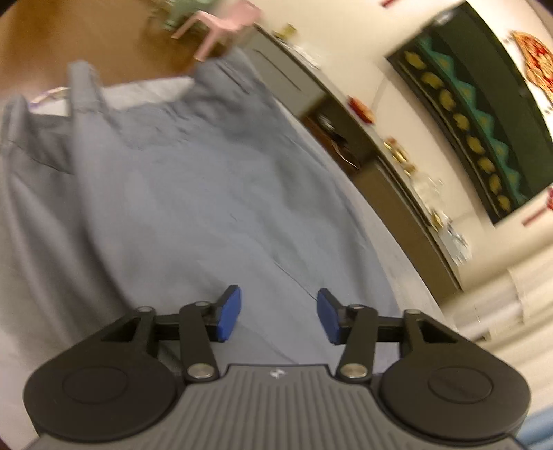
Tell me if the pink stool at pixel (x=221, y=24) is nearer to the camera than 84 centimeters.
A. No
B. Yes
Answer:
A.
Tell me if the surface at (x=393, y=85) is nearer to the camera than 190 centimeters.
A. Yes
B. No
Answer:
A.
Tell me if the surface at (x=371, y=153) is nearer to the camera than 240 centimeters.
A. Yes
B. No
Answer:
A.
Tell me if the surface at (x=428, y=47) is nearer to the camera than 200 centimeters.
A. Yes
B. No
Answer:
A.
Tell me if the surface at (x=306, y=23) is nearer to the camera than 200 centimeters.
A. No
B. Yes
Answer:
B.
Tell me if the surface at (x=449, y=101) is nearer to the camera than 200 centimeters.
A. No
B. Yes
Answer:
B.
